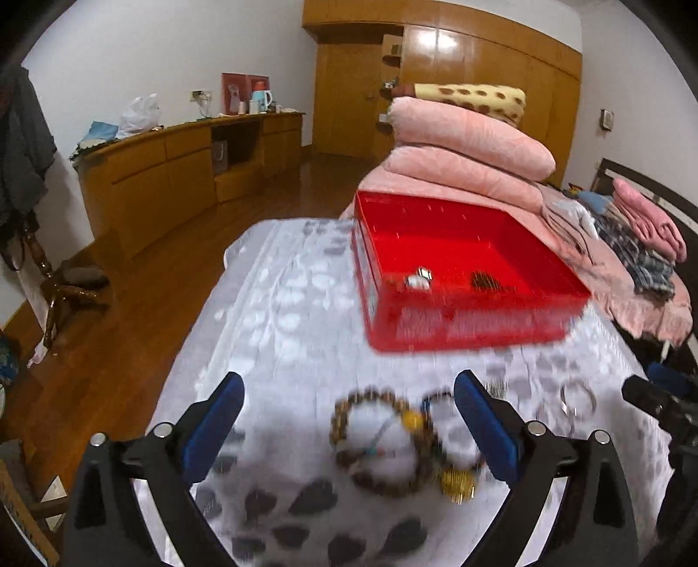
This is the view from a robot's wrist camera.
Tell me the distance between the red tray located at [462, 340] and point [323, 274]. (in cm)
Approximately 16.2 centimetres
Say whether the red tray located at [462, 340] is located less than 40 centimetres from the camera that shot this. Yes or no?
Yes
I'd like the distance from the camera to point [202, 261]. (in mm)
Approximately 1157 millimetres
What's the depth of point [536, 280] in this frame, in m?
Approximately 0.303 metres
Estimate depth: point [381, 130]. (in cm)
Approximately 313.5 centimetres
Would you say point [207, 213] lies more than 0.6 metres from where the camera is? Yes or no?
Yes
